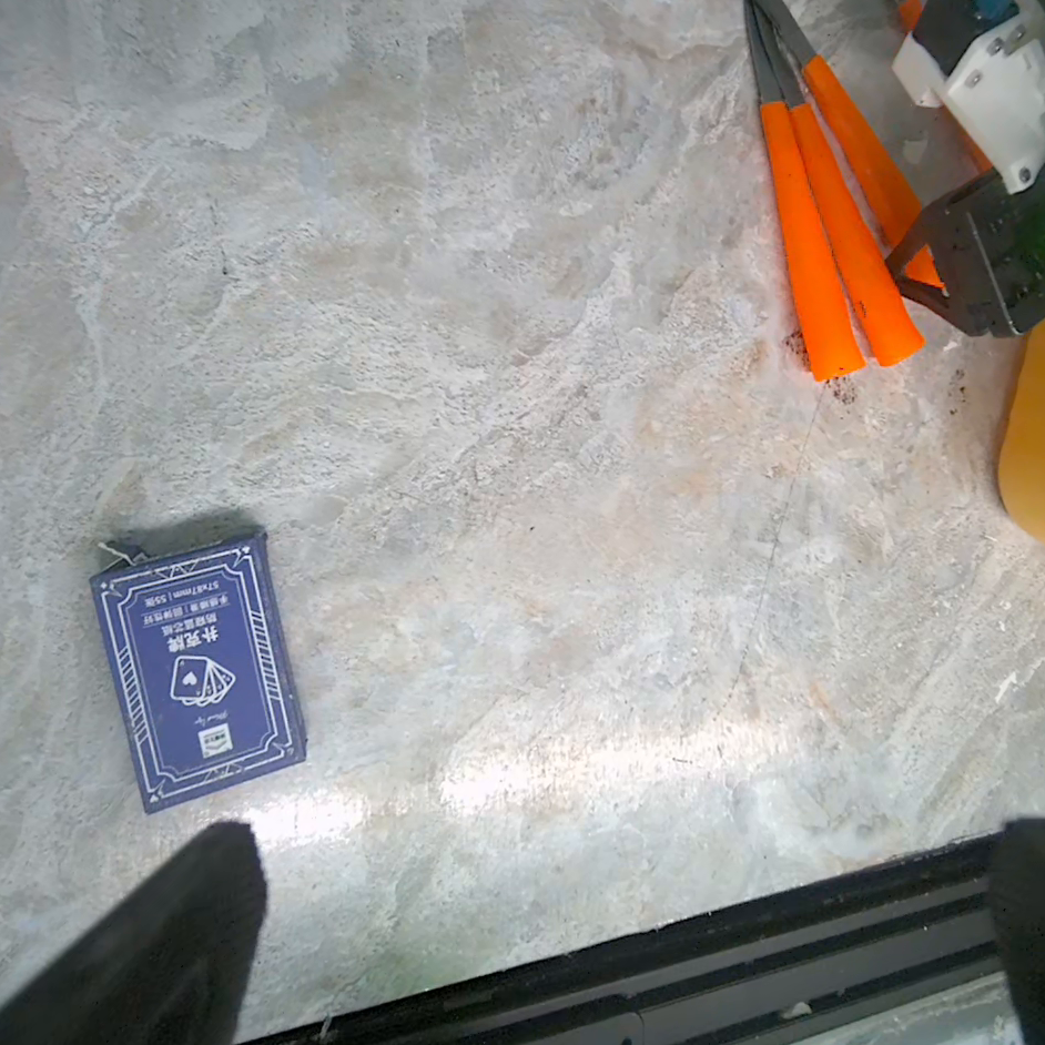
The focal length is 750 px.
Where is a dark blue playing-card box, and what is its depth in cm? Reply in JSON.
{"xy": [190, 620], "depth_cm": 29.6}
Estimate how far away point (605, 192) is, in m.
0.380
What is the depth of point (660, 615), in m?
0.391
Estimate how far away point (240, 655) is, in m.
0.303
